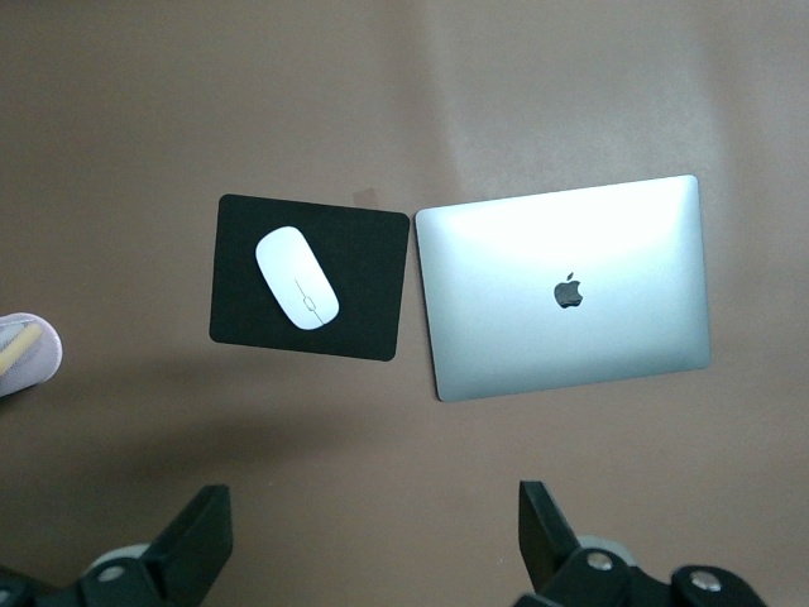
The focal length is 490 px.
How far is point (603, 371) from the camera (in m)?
0.534
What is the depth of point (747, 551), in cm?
55.9
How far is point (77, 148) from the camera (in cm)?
51.8
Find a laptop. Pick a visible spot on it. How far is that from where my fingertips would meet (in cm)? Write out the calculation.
Where the fingertips would meet: at (377, 494), depth: about 16.4 cm
Laptop: at (574, 287), depth: about 52.5 cm
Forward = object depth - fingertip depth = 52.5 - 16.4 = 36.1 cm
Right of the fingertips: about 18.8 cm
Down from the fingertips: about -8.5 cm
Total distance = sqrt(forward^2 + right^2 + down^2) = sqrt(36.1^2 + 18.8^2 + (-8.5)^2) = 41.6 cm
